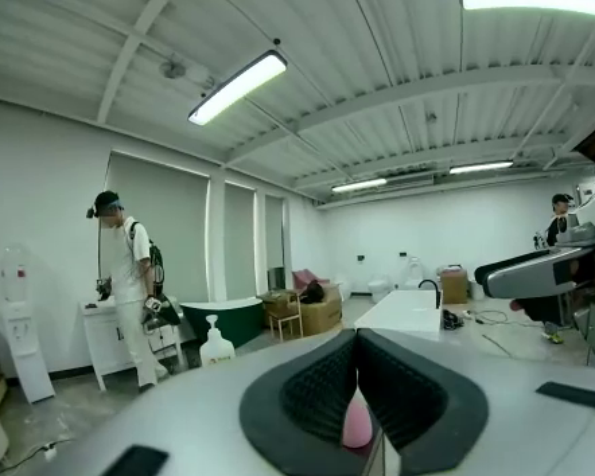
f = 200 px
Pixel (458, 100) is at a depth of 154 cm.
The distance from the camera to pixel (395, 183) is 391 cm.
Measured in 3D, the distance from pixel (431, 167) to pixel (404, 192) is 84 cm.
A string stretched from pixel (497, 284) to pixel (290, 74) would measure 219 cm.
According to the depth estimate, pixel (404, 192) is 401 cm from the camera.
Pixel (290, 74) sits 162 cm from the camera.
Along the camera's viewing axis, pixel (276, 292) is 354 cm out.
